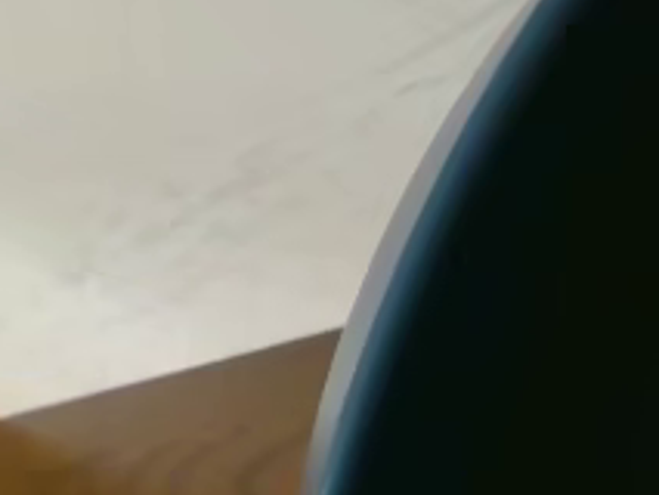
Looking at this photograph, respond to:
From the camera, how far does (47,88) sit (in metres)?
0.506

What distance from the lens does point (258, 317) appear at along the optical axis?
0.702m

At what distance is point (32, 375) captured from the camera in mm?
1050

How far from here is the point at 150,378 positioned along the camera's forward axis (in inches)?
36.27

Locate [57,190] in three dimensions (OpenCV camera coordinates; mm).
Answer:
(-169, -36, 612)

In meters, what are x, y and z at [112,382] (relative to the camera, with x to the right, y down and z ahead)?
(-0.214, 0.132, 0.975)

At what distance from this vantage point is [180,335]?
0.790m

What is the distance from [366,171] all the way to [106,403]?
582 millimetres

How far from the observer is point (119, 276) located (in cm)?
71.3

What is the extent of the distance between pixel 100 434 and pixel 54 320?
6.57 inches

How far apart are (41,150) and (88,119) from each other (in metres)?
0.064

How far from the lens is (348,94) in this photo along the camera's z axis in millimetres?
440

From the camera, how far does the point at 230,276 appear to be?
0.654 metres

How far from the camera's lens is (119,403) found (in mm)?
961

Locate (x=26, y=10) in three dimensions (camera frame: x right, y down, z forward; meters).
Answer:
(-0.139, -0.108, 0.448)
